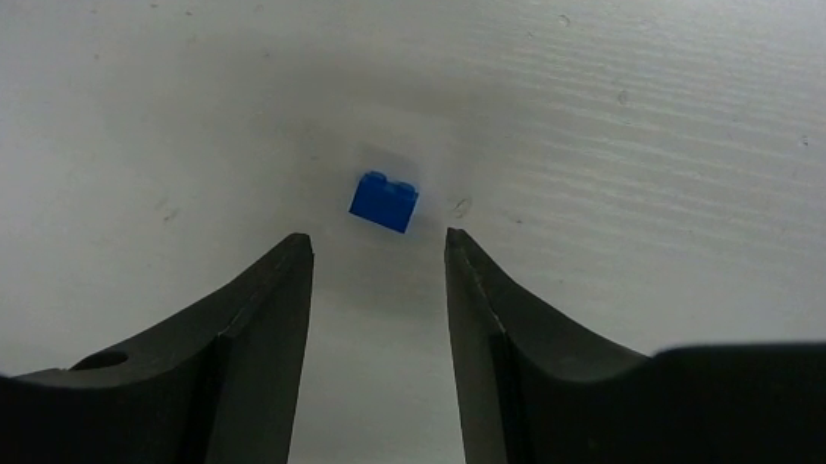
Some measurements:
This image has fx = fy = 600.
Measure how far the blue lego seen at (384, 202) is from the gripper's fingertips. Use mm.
around 13 mm
